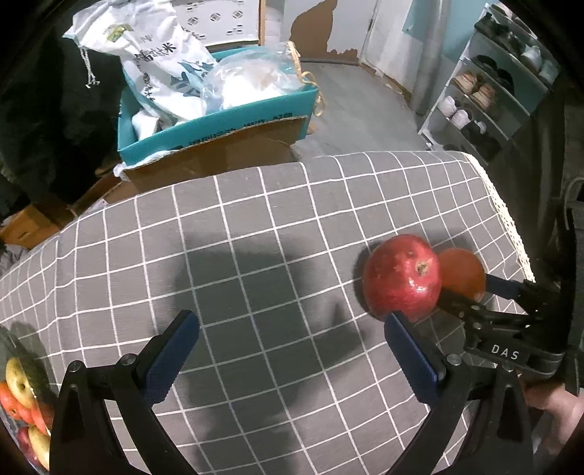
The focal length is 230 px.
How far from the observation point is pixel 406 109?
40.83 inches

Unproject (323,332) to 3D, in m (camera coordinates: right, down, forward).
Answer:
(0.028, 0.072, 0.177)

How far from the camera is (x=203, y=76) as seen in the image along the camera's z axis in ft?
0.972

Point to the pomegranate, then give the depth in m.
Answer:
[401,275], 0.147 m

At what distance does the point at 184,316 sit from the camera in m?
0.092

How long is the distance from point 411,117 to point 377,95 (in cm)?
24.7

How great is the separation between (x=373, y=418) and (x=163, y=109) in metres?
0.511

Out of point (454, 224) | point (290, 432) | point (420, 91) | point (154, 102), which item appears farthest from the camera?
point (420, 91)

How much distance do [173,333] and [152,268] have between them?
0.115 metres

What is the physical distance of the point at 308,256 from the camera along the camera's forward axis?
19.7 centimetres

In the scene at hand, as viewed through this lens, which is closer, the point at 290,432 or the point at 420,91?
the point at 290,432

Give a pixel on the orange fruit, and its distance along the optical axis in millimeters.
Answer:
(464,272), 155 millimeters

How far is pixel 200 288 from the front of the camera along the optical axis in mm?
173

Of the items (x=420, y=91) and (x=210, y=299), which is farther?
(x=420, y=91)

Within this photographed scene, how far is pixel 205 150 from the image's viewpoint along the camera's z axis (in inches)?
12.92

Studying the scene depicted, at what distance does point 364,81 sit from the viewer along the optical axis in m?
1.120

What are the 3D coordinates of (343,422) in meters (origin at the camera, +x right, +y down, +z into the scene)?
(0.046, 0.150, 0.144)

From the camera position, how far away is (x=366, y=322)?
0.603ft

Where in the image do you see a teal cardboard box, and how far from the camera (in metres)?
(218, 128), 0.305 metres

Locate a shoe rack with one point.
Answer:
[485, 95]

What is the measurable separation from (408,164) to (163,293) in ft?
0.963
